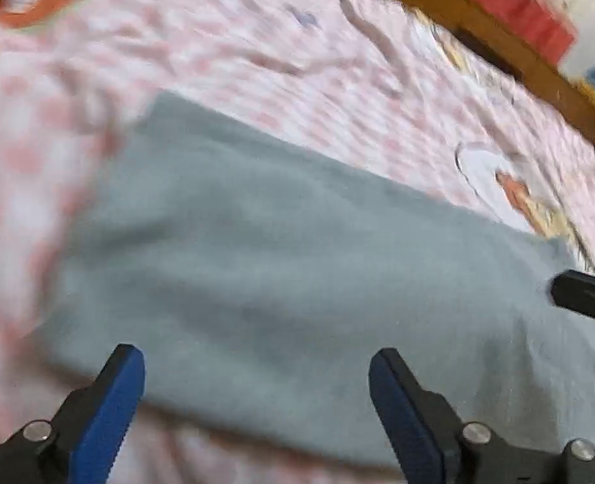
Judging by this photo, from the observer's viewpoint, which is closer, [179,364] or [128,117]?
[179,364]

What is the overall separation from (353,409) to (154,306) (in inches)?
3.69

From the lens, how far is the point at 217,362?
145 mm

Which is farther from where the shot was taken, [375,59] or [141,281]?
[375,59]

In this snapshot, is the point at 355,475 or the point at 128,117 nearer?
the point at 355,475

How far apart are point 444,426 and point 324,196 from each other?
0.142m

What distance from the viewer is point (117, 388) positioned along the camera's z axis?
0.280ft

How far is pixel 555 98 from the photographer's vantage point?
6.787 ft

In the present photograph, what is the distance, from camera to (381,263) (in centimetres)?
20.3

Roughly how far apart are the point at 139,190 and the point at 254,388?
9.4 centimetres

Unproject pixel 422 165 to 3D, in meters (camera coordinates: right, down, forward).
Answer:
(0.119, -0.072, 0.356)

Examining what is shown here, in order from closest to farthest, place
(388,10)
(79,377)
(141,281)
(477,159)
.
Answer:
1. (79,377)
2. (141,281)
3. (477,159)
4. (388,10)

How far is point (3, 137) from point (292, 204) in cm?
14.5

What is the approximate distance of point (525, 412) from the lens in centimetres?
20.8

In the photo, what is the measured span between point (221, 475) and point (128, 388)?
0.072 metres

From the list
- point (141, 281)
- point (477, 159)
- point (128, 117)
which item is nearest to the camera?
point (141, 281)

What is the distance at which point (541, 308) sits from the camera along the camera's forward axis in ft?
0.856

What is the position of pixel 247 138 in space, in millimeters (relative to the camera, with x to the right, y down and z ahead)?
(-25, -52, 193)

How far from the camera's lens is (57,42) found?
21.5 centimetres

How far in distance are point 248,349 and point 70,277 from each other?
0.078m

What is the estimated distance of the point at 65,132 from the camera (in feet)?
0.545

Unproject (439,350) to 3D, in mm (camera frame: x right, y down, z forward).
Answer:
(78, 57, 198)

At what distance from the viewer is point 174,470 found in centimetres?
13.0
